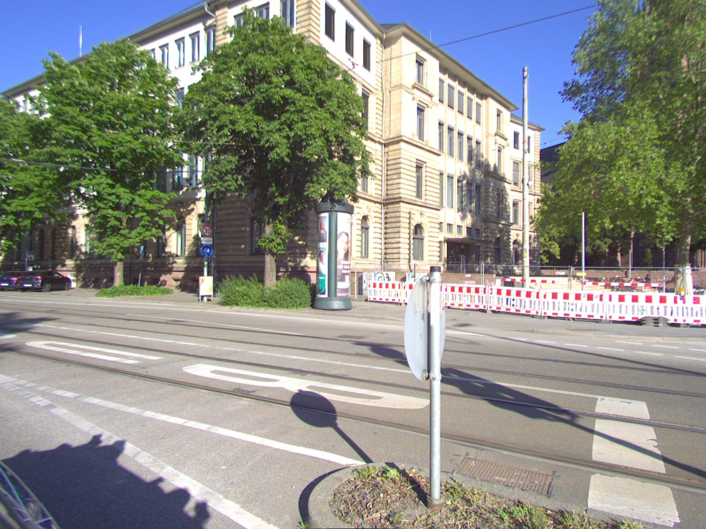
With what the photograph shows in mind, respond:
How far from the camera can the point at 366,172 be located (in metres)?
20.1

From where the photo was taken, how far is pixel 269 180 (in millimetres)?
18885

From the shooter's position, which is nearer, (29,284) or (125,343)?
(125,343)

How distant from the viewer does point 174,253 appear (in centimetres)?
3252

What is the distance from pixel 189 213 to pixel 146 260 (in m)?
5.77

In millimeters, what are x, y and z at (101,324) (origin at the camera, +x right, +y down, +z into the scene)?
(-7247, 1695, 12791)

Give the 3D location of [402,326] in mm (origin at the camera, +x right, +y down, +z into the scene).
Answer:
(1538, 1870, 13631)

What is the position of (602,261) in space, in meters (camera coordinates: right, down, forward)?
(39.73, -0.47, 69.78)

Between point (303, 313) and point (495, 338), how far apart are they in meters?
8.79

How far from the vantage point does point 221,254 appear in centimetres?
2914

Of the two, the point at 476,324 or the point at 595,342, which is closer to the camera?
the point at 595,342

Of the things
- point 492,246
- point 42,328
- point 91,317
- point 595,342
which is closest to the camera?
point 595,342

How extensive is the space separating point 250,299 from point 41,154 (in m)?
12.5

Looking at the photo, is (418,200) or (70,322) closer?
(70,322)

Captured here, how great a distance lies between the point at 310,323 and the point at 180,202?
22.1 meters

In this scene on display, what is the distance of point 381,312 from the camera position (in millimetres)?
18067

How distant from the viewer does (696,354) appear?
8.77m

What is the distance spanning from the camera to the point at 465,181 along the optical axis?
4102cm

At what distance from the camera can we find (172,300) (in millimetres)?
24688

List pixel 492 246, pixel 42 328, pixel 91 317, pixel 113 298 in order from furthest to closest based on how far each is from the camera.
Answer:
pixel 492 246 > pixel 113 298 > pixel 91 317 > pixel 42 328

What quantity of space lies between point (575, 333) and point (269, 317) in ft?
32.6

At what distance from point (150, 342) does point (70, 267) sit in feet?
120

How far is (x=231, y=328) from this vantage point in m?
12.2
